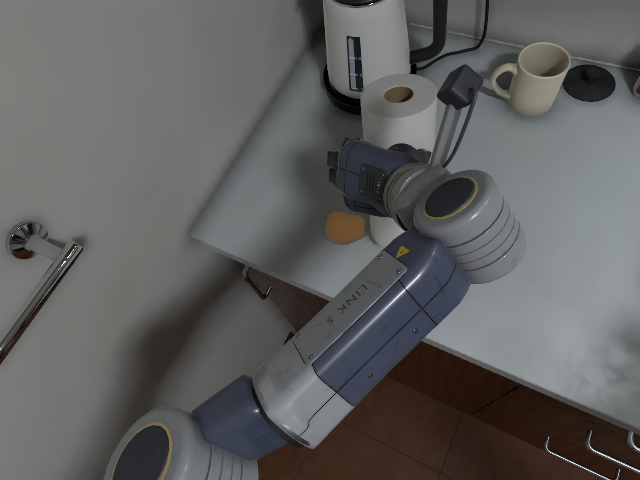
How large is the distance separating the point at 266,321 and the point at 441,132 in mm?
1017

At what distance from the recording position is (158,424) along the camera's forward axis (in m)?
0.348

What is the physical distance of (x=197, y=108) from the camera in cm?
71.7

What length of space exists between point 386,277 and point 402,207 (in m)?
0.079

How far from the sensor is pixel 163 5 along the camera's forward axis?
588mm

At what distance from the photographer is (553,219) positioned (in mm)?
716

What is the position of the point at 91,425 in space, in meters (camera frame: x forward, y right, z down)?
(0.755, -0.380, 0.308)

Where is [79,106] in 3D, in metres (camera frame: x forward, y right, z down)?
(0.530, -0.280, -0.156)

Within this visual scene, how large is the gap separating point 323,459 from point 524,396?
80.4 centimetres

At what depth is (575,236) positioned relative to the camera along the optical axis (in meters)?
0.699

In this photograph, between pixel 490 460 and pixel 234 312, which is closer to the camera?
pixel 234 312

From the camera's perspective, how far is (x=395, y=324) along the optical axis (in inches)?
12.70

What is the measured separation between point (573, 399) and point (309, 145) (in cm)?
58.3

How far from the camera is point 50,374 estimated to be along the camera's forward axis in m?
0.634

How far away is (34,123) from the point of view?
48.9 cm

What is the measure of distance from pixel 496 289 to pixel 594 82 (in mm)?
434

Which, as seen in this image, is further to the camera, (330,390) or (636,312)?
(636,312)

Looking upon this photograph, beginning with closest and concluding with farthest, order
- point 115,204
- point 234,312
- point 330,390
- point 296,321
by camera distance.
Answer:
point 330,390, point 115,204, point 234,312, point 296,321

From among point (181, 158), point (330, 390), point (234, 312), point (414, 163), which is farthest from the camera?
point (234, 312)

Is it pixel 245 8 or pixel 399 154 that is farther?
pixel 245 8

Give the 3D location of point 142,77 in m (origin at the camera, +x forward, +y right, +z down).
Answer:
(0.598, -0.233, -0.214)

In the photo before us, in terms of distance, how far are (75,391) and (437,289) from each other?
61.7 centimetres

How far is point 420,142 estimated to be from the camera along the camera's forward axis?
56.9 cm
